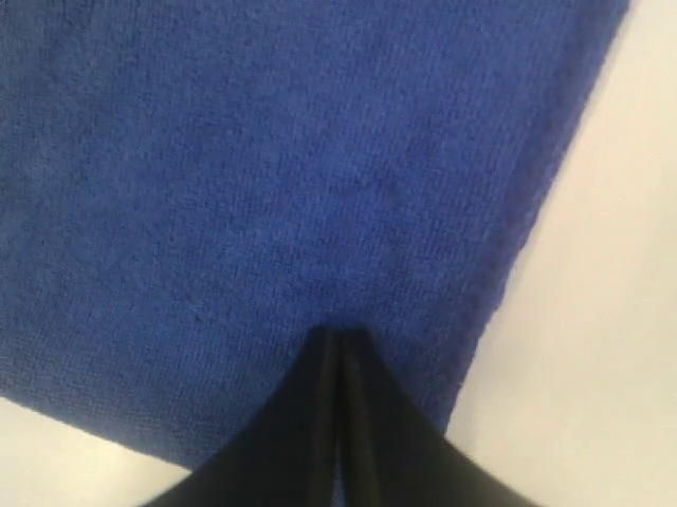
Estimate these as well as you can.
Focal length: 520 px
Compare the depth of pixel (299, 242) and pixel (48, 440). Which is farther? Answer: Pixel (48, 440)
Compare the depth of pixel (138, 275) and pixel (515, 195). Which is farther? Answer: Pixel (138, 275)
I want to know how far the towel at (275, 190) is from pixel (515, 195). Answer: Roughly 4.9cm
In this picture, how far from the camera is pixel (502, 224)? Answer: Roughly 10.3cm
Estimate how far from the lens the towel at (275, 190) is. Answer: Roughly 11.1cm
